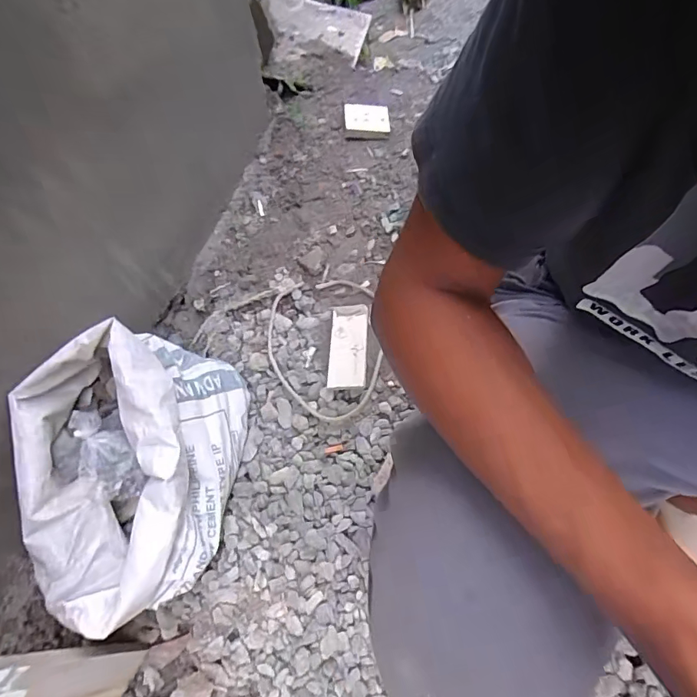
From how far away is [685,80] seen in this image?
166 millimetres

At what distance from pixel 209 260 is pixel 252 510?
18.94 inches

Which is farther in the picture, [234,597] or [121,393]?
[234,597]

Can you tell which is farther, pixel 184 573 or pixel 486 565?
pixel 184 573

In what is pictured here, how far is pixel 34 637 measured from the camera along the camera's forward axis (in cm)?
63.5

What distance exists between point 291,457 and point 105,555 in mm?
272

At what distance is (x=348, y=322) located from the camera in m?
0.747

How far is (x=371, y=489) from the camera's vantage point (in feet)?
2.146

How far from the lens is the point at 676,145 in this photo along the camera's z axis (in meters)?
0.185

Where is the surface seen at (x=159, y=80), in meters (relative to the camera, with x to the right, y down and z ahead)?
(-0.343, -0.486, 0.808)

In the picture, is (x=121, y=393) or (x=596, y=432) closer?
(x=596, y=432)

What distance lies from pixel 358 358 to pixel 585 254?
1.529 feet

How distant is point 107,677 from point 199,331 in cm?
52.4

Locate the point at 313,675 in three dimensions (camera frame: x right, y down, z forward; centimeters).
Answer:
(-4.6, 43.5, 59.2)

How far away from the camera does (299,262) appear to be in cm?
83.5

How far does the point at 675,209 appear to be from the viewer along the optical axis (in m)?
0.213

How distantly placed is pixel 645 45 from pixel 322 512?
2.039 ft

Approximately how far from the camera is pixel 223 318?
2.707 ft

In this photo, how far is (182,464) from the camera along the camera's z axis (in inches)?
22.58

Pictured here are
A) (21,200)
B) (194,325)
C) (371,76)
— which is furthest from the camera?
(371,76)

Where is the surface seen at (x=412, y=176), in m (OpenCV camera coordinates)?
(0.127, -0.341, 0.883)

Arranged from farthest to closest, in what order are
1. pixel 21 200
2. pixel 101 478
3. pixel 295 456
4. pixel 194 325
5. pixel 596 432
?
1. pixel 194 325
2. pixel 295 456
3. pixel 101 478
4. pixel 21 200
5. pixel 596 432

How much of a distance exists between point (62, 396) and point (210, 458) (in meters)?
0.216
